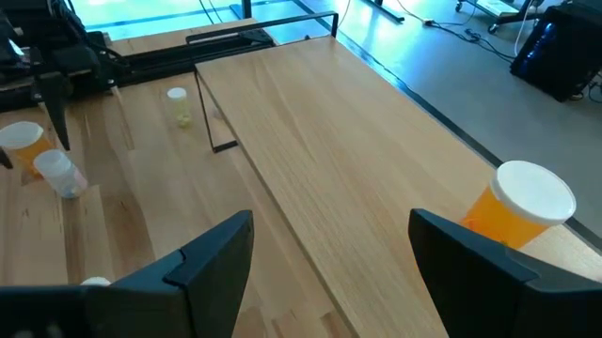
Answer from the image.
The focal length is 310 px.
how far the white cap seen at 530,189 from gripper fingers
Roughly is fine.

0.14 m in a straight line.

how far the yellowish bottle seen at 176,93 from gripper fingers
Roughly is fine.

0.43 m in a straight line.

